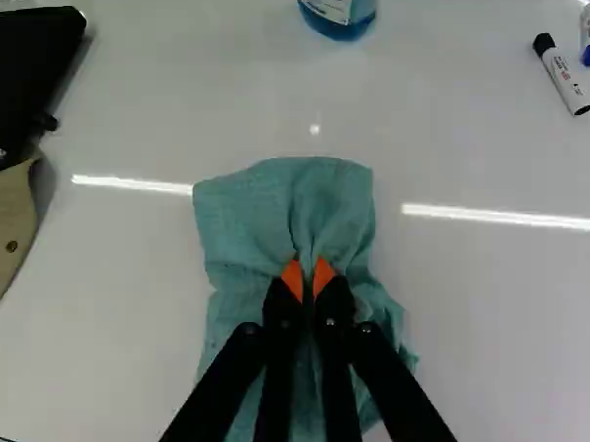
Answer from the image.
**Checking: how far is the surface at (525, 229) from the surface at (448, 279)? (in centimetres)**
about 9.2 cm

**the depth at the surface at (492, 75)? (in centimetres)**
about 27.0 cm

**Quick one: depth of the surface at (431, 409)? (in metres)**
about 0.082 m

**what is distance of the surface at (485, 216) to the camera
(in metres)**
about 0.215 m

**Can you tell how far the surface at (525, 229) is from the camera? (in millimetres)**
about 207 mm

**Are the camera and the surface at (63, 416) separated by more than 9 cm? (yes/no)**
yes

